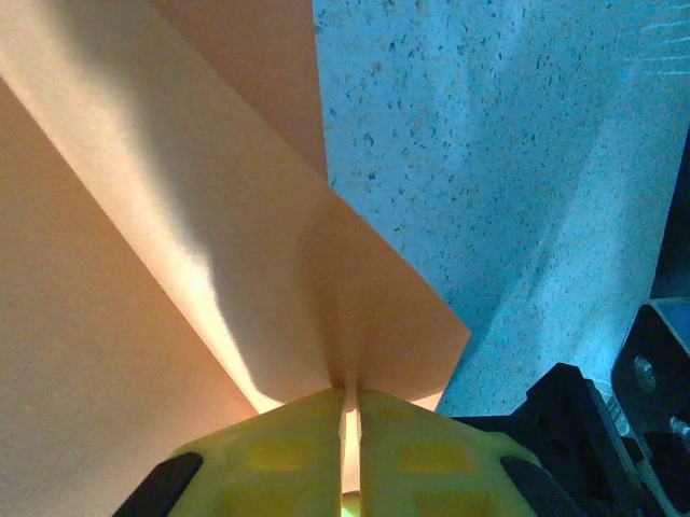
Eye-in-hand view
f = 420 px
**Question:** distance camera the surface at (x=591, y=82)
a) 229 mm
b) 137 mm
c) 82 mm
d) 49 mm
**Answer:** a

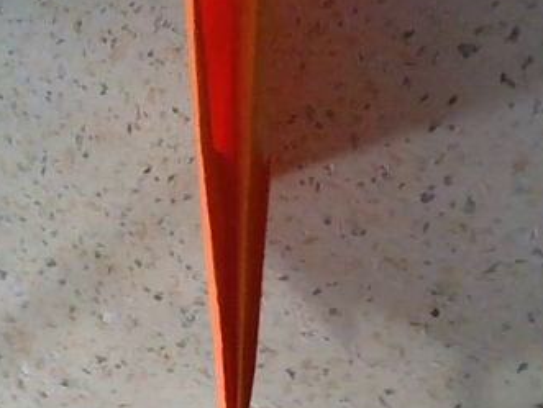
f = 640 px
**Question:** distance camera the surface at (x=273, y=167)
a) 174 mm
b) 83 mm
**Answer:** a

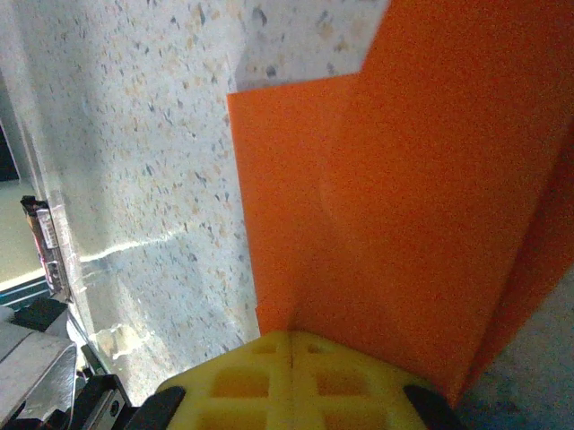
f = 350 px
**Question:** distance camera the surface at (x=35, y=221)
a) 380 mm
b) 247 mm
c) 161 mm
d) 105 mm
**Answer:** a

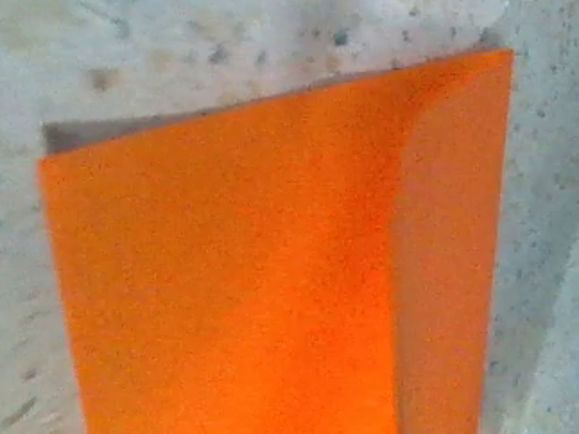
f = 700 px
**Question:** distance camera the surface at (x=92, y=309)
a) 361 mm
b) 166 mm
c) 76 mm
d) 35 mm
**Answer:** c

